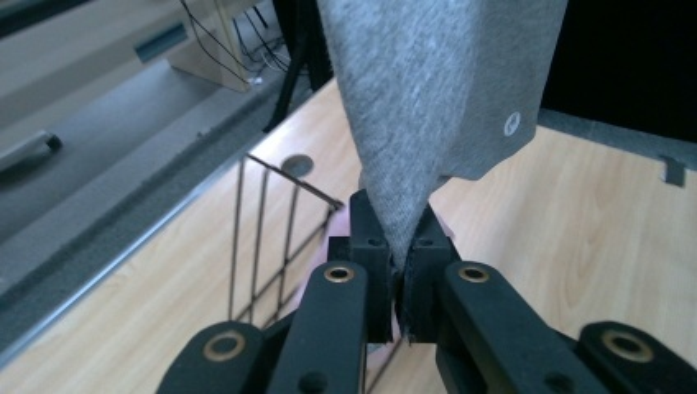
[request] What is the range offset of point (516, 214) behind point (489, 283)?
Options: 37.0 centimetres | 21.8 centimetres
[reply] 37.0 centimetres
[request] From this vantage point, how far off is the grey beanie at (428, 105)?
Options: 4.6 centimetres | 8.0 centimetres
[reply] 8.0 centimetres
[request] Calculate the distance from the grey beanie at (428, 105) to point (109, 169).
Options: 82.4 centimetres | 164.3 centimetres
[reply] 164.3 centimetres
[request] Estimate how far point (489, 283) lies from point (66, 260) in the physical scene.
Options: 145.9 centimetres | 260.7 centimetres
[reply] 145.9 centimetres
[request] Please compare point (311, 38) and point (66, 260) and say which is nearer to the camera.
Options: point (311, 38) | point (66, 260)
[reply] point (66, 260)
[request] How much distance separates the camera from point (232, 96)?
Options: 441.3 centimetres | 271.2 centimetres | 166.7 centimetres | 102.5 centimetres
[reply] 166.7 centimetres
